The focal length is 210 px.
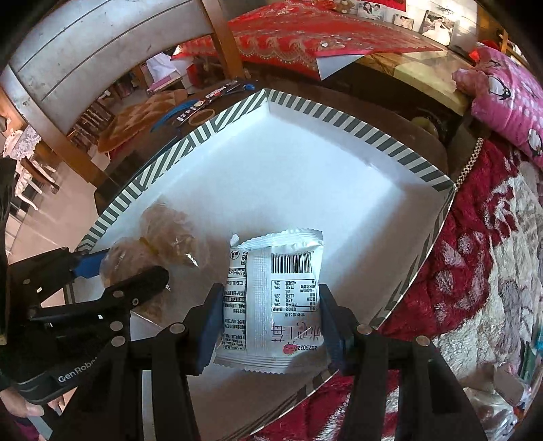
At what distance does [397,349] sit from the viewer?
0.063m

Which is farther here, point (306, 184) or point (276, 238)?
point (306, 184)

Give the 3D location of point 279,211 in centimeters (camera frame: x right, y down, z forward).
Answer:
(0.9, -1.8, 16.8)

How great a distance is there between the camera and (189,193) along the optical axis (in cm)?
19.5

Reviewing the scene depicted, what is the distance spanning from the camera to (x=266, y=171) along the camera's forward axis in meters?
0.188

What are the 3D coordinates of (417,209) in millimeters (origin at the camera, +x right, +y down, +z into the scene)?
(125, -20, 141)

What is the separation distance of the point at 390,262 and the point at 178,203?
19.4 centimetres

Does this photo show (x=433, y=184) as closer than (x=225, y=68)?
Yes

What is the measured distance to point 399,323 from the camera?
0.437 feet

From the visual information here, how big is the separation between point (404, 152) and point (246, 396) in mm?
226

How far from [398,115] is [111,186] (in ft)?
1.341

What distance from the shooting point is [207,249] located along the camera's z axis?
163 millimetres

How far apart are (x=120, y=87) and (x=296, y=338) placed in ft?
9.743

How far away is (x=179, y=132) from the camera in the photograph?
9.94 inches

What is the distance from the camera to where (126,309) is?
0.311 ft

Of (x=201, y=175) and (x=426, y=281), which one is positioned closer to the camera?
(x=426, y=281)

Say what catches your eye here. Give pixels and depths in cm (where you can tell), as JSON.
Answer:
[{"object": "white sealed snack packet", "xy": [272, 299], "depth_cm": 10.3}, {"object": "red floral blanket", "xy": [475, 258]}, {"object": "bag", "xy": [160, 241], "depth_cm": 14.1}]

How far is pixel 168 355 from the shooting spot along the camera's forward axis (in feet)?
0.191
